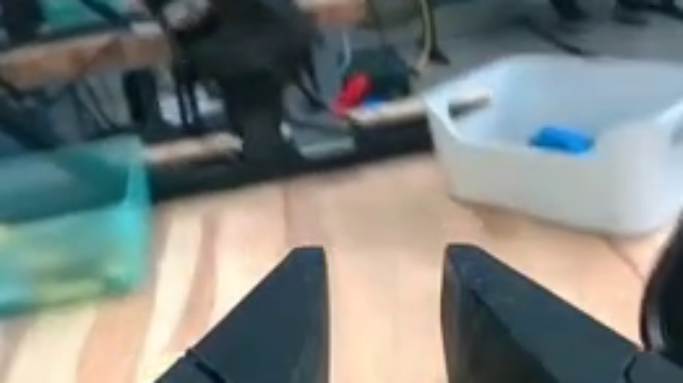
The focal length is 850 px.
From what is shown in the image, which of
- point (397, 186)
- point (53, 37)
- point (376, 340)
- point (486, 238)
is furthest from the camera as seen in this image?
point (53, 37)

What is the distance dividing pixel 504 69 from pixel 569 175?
18.0cm

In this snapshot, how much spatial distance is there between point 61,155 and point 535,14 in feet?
14.03

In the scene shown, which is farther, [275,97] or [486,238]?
[275,97]

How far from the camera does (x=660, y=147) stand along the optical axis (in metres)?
0.55

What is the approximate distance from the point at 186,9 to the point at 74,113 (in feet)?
4.54

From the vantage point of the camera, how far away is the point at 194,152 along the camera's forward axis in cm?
83.3

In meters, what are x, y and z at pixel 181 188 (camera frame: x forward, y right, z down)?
(0.777, -0.147, -0.003)

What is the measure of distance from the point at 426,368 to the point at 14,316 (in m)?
0.31

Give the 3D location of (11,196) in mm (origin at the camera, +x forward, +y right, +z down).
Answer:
(750, -295, 4)

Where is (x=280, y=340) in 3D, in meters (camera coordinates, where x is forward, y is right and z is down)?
(0.079, -0.006, 0.014)

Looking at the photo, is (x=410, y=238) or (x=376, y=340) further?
(x=410, y=238)

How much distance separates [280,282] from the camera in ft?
0.31

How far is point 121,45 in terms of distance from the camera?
1.72 metres

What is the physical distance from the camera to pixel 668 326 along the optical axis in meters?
0.23

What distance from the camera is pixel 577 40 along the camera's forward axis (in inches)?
168.14

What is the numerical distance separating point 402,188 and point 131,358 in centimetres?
28.4

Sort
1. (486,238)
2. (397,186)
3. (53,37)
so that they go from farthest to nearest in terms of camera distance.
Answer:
1. (53,37)
2. (397,186)
3. (486,238)

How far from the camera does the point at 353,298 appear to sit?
55.2 centimetres

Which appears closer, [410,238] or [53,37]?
[410,238]

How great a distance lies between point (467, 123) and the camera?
0.71 meters

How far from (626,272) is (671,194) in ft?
0.26

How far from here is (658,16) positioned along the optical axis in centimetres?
444.9
